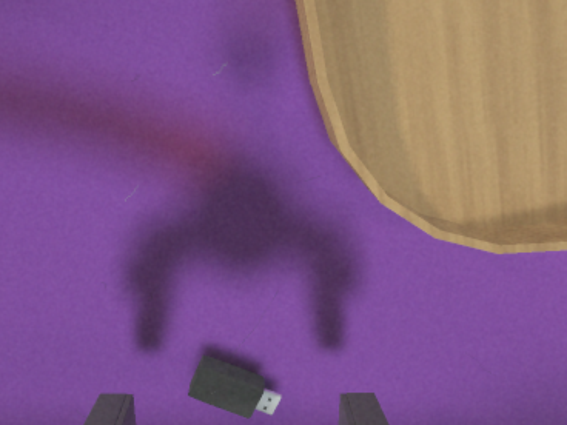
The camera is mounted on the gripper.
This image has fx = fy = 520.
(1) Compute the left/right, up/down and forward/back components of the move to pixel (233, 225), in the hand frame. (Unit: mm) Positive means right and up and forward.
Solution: (-1, 51, 22)
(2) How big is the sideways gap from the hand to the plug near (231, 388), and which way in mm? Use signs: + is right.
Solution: -2
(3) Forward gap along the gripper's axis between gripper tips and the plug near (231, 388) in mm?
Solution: 15
